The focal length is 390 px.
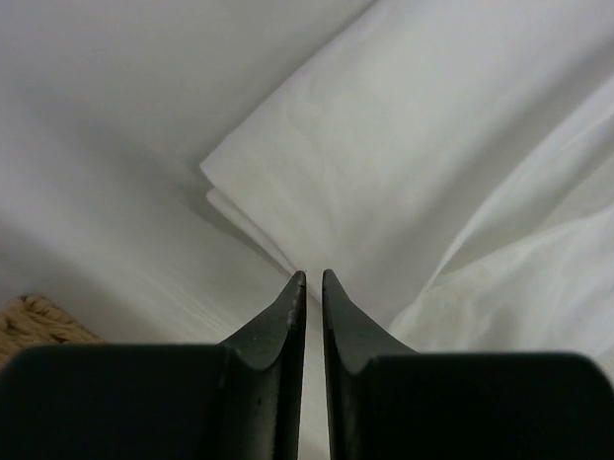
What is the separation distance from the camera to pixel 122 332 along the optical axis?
203mm

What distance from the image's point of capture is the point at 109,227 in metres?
0.186

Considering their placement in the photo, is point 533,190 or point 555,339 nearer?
point 533,190

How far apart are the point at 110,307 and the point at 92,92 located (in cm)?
10.4

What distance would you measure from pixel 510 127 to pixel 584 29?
0.052 metres

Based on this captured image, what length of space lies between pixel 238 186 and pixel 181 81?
0.172 ft

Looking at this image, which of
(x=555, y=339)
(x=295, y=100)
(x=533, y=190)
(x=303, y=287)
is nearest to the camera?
(x=303, y=287)

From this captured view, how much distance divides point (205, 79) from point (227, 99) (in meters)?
0.012

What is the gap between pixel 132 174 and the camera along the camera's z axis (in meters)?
0.179

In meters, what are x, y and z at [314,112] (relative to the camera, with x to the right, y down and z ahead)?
(0.003, -0.050, 0.163)

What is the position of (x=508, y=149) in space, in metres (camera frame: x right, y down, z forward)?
(0.095, -0.038, 0.180)

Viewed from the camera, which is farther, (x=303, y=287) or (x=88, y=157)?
(x=88, y=157)

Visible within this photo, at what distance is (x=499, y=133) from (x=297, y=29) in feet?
0.340

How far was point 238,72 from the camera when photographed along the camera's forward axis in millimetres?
169

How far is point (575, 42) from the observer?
0.563 ft

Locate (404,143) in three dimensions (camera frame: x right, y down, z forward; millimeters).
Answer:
(43, -38, 170)

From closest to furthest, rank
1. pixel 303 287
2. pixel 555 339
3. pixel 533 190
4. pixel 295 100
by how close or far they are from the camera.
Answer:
pixel 303 287 → pixel 295 100 → pixel 533 190 → pixel 555 339

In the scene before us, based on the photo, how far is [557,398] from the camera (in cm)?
3.1

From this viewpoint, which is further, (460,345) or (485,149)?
(460,345)

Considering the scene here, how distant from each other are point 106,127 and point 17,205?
0.057 meters

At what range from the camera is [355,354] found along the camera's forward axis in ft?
0.239

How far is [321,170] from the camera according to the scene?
0.554 feet

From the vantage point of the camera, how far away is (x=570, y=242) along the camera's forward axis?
0.634ft
